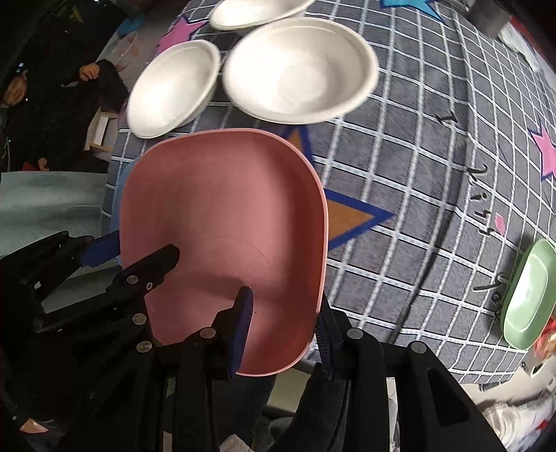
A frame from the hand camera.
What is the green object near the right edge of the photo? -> It is a shallow green bowl or dish.
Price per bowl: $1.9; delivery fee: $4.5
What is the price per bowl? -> $1.9
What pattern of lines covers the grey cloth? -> The grey cloth has a grid of pale crossing lines.
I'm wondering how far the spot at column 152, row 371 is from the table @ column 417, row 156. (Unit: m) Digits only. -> 0.333
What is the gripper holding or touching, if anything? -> A pink plastic container
